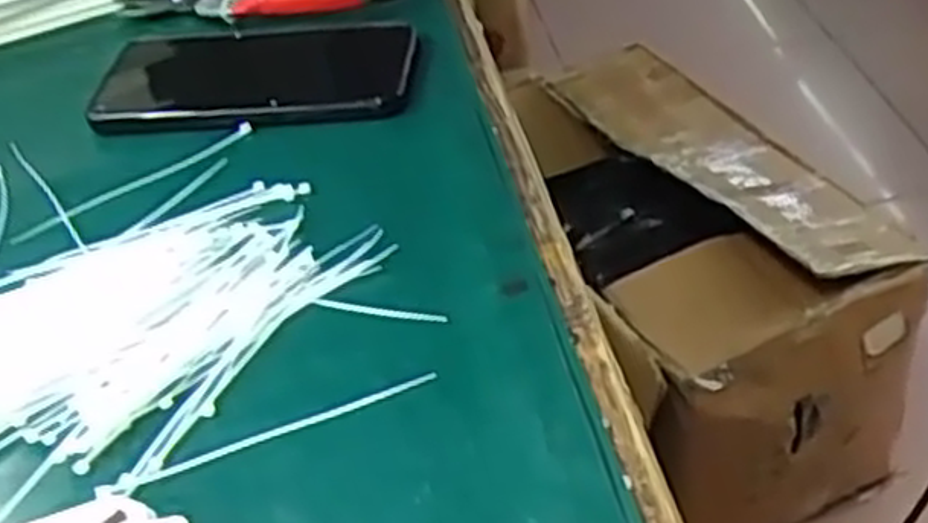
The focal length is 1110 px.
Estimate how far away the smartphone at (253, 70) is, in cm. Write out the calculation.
Edge pixels: (96, 89), (412, 68)
Real size parallel to the image plane: about 16.1 cm
Apparent size = sqrt((412 - 96)^2 + (89 - 68)^2) = 317 px
Depth = focal length * real size / apparent size = 1110 * 16.1 / 317 = 56.4 cm
